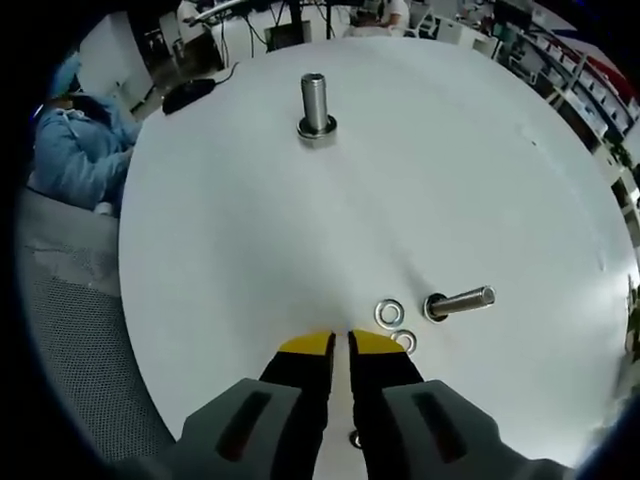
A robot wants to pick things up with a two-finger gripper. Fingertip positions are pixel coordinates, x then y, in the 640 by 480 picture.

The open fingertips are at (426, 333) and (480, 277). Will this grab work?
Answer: Yes

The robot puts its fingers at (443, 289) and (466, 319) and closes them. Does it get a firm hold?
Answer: Yes

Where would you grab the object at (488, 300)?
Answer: [[450, 271], [459, 338]]

